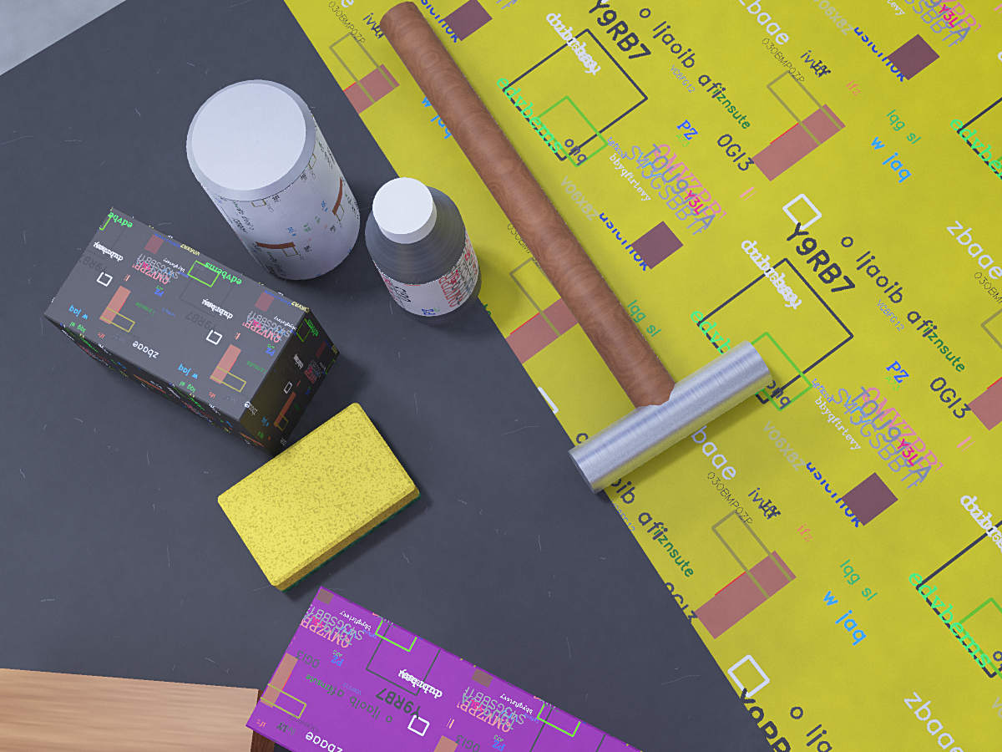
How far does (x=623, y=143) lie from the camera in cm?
95.1

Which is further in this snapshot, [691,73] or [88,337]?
[691,73]

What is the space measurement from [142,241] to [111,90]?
158mm

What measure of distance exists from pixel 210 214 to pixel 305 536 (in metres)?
0.21

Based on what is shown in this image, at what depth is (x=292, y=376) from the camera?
88.4 centimetres

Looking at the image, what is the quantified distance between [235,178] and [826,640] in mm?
376

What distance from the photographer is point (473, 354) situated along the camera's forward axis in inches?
36.39

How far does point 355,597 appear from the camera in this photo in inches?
35.15

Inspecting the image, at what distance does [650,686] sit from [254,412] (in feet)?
0.80

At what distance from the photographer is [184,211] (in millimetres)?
970

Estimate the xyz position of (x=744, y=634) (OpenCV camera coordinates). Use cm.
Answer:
(12.4, 13.2, 86.5)

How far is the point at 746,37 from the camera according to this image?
96.1 cm

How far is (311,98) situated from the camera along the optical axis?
0.98 meters

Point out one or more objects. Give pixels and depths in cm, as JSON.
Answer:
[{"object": "can", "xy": [274, 179], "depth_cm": 83.4}, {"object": "bottle", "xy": [422, 251], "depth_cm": 85.0}]

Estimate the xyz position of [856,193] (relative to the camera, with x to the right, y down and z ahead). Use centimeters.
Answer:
(19.4, -10.0, 92.7)

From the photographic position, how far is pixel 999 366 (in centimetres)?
88.9

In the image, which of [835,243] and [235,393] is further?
[835,243]
